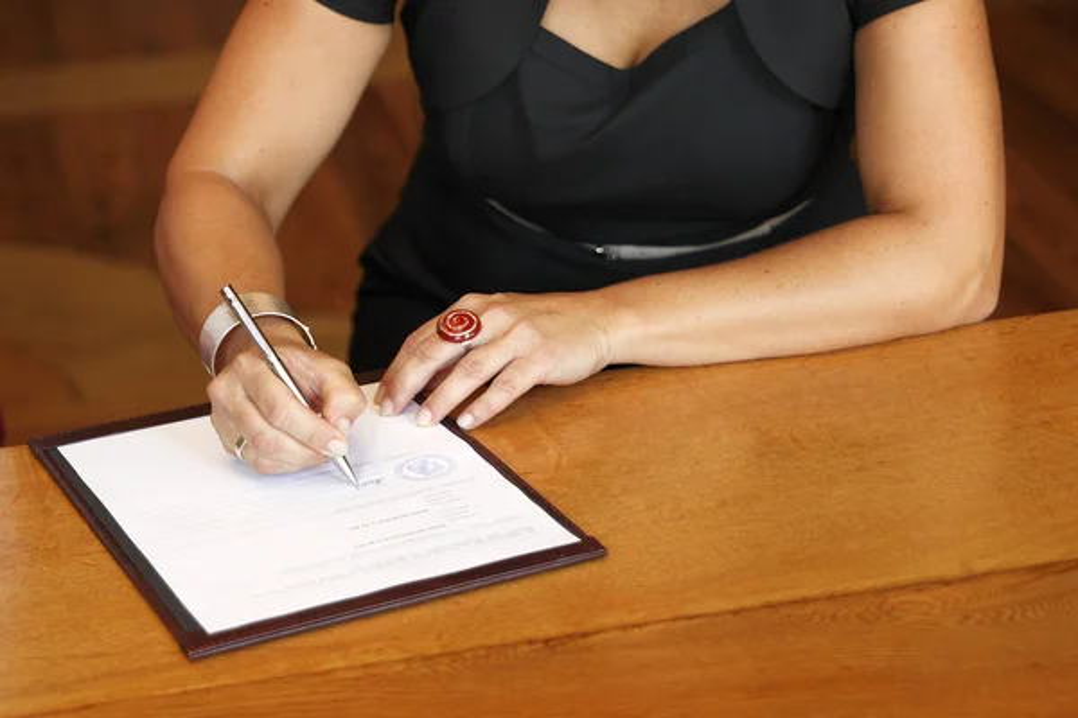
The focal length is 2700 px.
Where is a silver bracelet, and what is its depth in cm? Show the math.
Position in the image: (232, 322)
Edge pixels: (198, 340), (290, 307)
Apparent span = sqrt((290 - 198)^2 + (340 - 307)^2) = 98 px
Actual span: about 5.8 cm
Distance from the camera = focal length * actual span / apparent span = 2700 * 5.8 / 98 = 159.8 cm
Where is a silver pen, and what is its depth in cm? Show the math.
Position in the image: (275, 363)
Edge pixels: (223, 286), (358, 487)
Apparent span = sqrt((358 - 223)^2 + (487 - 286)^2) = 242 px
Actual span: about 13.6 cm
Distance from the camera = focal length * actual span / apparent span = 2700 * 13.6 / 242 = 151.7 cm
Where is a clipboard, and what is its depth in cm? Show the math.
Position in the image: (315, 614)
Edge pixels: (83, 517), (600, 555)
Apparent span = sqrt((600 - 83)^2 + (555 - 517)^2) = 518 px
Actual span: about 25.7 cm
Distance from the camera = focal length * actual span / apparent span = 2700 * 25.7 / 518 = 134.0 cm
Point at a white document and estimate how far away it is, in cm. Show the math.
Position in the image: (308, 516)
Edge pixels: (110, 512), (574, 537)
Apparent span = sqrt((574 - 110)^2 + (537 - 512)^2) = 465 px
Actual span: about 24.2 cm
Distance from the camera = focal length * actual span / apparent span = 2700 * 24.2 / 465 = 140.5 cm
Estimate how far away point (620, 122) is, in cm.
180.3
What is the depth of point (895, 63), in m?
1.70
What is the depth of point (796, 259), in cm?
164.5
